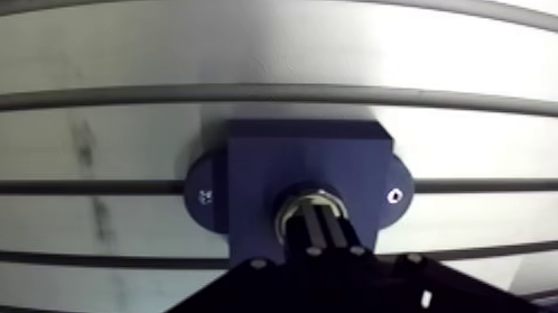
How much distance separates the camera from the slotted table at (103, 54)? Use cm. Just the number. 18.4
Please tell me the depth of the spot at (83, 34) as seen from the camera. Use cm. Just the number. 17.9
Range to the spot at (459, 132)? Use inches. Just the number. 8.6
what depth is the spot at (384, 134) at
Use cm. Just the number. 19.9
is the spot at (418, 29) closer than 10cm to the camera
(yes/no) No
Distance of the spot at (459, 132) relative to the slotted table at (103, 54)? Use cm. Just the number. 18.5
